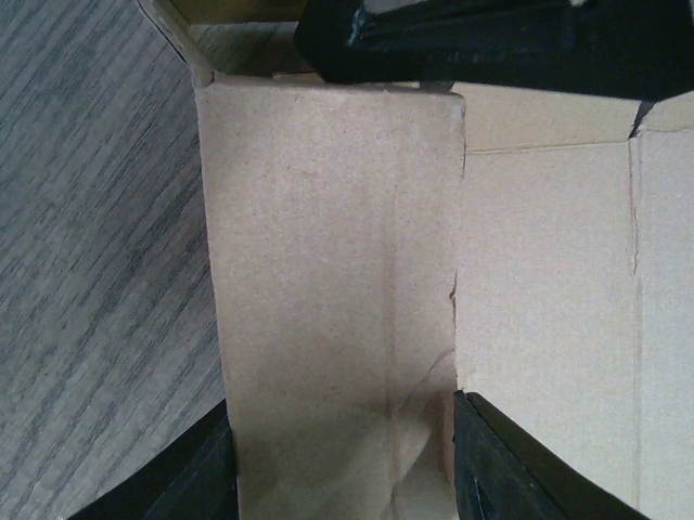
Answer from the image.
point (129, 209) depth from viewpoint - 0.155 m
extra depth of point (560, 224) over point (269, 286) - 0.097 m
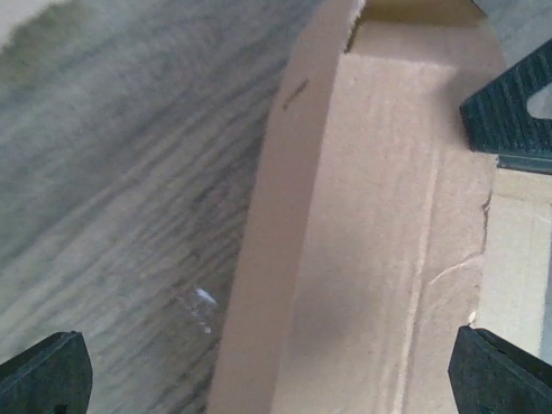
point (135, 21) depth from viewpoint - 0.238 m
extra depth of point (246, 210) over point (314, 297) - 0.123 m
